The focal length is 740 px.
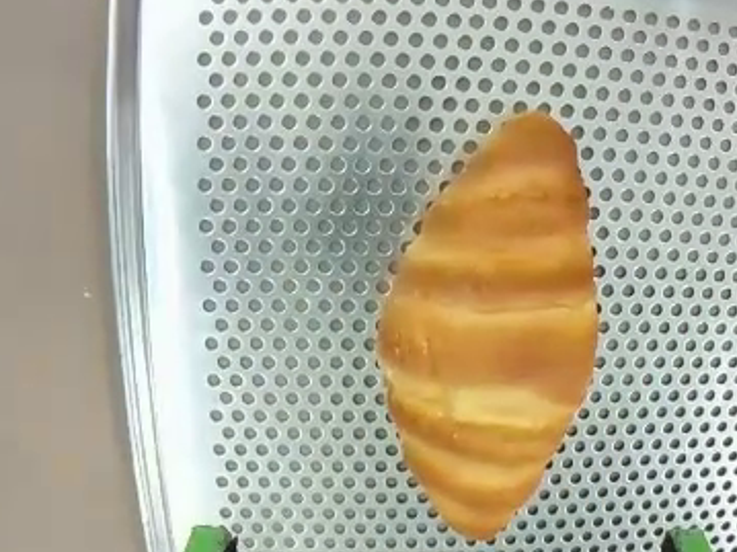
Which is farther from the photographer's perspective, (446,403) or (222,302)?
(222,302)

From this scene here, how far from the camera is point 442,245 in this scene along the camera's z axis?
22.3 cm

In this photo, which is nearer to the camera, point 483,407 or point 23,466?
point 483,407

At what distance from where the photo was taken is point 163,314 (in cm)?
25.8

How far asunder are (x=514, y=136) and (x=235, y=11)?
0.100 metres

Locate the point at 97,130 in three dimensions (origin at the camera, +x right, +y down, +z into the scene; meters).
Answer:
(-0.094, -0.051, 0.244)

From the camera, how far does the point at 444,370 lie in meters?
0.218

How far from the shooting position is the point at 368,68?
0.782 feet

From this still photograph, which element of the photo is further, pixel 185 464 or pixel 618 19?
pixel 185 464

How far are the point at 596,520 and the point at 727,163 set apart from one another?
6.01 inches

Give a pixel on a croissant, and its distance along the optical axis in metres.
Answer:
(491, 325), 0.213 metres

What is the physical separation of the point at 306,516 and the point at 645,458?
0.449ft

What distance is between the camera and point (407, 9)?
0.767 ft

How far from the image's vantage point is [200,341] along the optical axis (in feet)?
0.854

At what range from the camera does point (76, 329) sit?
26.1cm

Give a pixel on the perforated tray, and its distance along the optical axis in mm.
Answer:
(161, 241), 251 mm

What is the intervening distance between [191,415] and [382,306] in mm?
82

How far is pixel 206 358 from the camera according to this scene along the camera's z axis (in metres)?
0.262

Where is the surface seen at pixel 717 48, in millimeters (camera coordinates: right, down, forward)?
(122, -84, 238)
